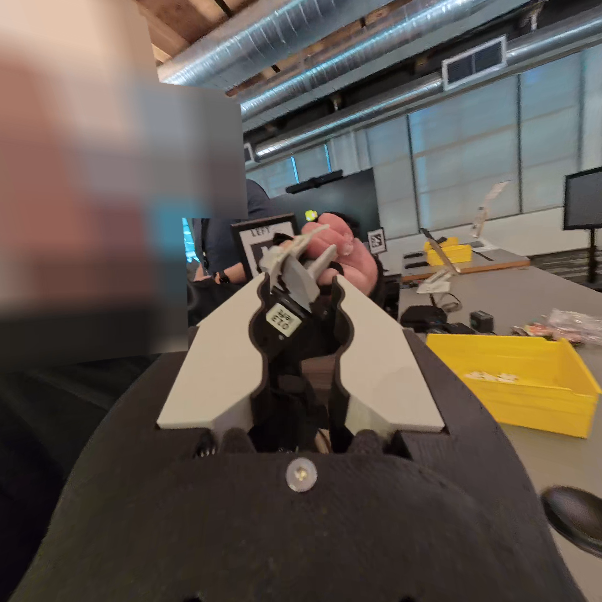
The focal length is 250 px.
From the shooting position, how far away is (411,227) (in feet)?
15.88

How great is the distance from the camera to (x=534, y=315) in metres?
0.93

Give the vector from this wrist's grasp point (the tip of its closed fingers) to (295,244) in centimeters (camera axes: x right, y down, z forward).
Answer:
(-0.6, -3.6, 7.7)

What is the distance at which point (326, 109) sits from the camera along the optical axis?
4.34 m

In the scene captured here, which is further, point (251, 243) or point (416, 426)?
point (251, 243)

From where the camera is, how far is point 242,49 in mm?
2288

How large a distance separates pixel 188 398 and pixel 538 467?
0.60m

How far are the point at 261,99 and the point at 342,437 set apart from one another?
3.74 metres

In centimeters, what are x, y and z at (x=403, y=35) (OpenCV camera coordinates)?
(98.1, -254.8, 242.8)

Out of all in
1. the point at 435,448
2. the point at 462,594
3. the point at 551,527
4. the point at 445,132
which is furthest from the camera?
the point at 445,132

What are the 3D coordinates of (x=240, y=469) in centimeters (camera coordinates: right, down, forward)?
(-1.2, 3.3, 5.0)

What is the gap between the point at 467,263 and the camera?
6.117 ft

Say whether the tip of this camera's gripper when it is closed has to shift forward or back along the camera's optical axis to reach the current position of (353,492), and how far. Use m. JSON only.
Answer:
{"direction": "back", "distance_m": 0.105}

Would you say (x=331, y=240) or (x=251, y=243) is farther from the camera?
(x=251, y=243)

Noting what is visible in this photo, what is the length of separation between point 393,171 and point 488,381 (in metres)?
5.08

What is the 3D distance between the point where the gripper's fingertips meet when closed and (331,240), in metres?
0.12

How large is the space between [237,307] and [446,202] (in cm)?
546.9

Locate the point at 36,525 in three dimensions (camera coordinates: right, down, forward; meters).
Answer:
(-0.234, 0.199, 0.224)

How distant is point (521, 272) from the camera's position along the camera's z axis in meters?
1.48

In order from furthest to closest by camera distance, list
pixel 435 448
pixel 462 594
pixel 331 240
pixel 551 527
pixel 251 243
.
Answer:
pixel 251 243, pixel 551 527, pixel 331 240, pixel 435 448, pixel 462 594

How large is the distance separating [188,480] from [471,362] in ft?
2.65

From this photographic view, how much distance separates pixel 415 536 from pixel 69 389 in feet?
1.22

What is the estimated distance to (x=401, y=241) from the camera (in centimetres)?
490.1

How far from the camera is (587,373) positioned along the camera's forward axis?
0.45 meters

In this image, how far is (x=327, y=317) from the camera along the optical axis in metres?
0.26

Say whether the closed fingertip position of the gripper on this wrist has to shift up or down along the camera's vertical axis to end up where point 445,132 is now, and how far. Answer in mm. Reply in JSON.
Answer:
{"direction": "up", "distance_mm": 2816}
